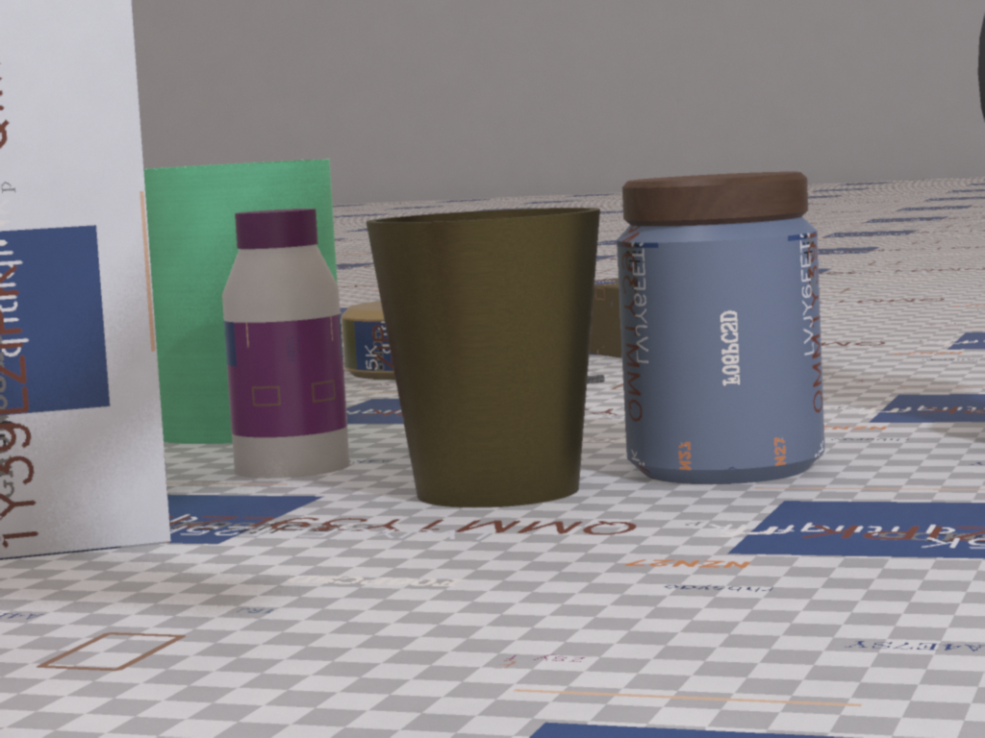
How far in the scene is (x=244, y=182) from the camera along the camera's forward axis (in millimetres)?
828

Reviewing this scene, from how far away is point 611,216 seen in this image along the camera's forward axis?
2756 millimetres

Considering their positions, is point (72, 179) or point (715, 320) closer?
point (72, 179)

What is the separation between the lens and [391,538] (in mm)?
621

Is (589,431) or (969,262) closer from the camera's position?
(589,431)

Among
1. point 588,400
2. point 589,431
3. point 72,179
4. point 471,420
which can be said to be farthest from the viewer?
point 588,400

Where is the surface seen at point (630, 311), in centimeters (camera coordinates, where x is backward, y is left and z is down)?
(-69.1, -4.7, -1.9)

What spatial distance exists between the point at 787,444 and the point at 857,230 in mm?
1482

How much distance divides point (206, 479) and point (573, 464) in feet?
0.500

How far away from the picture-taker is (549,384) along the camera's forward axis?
0.660 metres

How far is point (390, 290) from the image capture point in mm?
665

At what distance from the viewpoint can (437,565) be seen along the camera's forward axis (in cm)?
57.9

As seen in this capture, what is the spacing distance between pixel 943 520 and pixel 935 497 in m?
0.037

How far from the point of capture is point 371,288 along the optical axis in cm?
166.5

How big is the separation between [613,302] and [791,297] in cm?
39.6

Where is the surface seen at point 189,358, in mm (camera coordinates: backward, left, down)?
(-838, 124, -4)

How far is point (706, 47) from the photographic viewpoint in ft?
11.996
